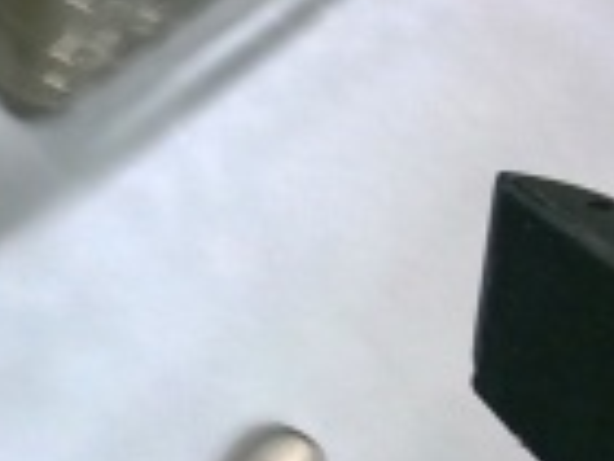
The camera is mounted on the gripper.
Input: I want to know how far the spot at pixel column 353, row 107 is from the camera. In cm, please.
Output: 27.9cm.
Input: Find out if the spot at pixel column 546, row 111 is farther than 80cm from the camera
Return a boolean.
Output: False
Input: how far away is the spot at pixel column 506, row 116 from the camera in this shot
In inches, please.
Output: 11.8in.
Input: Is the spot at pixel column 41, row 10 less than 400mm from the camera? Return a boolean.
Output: True
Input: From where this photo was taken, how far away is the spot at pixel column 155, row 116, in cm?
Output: 25.2cm.
